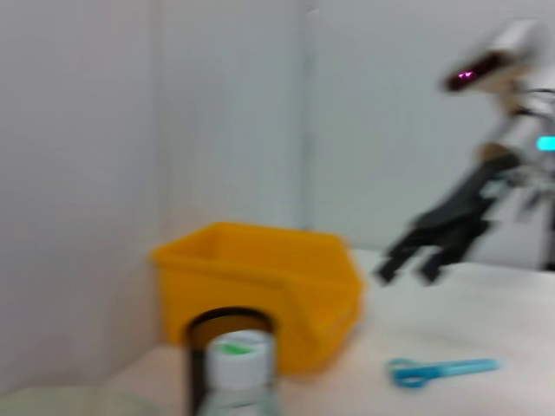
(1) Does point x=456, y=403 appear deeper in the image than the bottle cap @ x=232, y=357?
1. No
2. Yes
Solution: 2
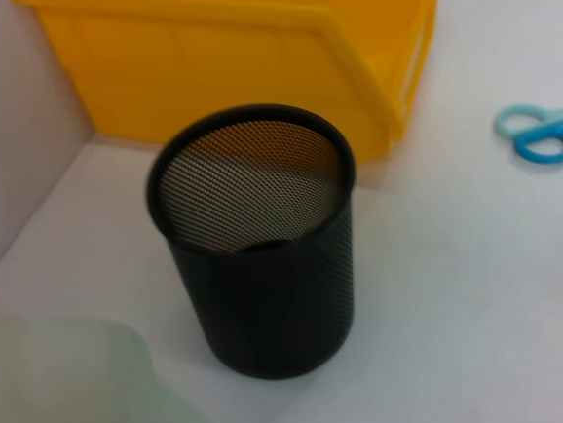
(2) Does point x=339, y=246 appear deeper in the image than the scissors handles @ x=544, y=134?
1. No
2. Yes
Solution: 1
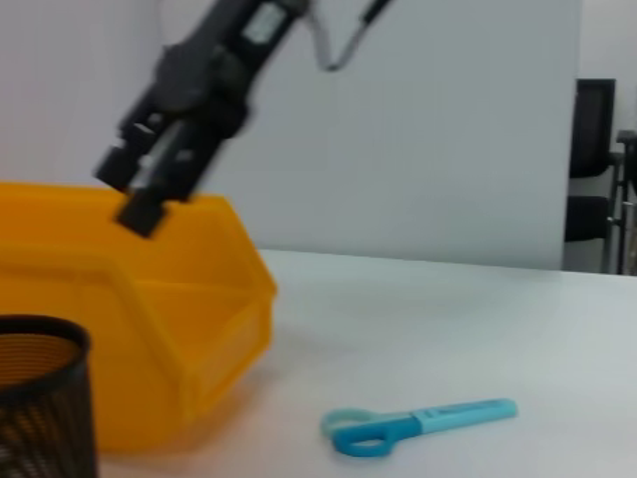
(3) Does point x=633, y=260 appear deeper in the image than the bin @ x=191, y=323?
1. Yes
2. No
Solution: 1
